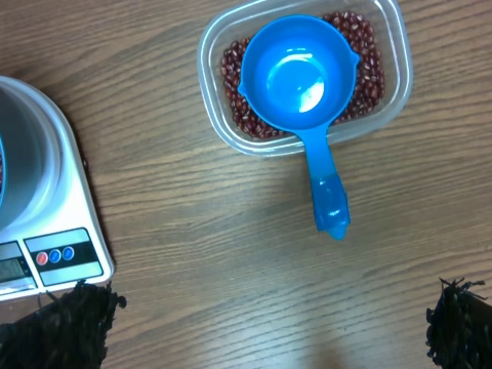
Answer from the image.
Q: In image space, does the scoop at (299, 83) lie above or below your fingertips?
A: above
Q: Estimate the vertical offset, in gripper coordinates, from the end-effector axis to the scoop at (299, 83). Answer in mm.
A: 29 up
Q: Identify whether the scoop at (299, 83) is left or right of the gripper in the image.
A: right
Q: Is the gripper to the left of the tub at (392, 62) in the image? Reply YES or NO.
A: YES
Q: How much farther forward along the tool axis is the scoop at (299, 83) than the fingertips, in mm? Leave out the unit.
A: 235
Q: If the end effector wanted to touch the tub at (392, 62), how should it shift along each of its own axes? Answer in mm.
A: 90 right / 50 up / 205 forward
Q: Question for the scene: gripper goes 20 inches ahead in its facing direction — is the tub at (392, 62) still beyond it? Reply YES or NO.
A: NO
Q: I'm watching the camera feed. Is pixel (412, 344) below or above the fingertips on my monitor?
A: below
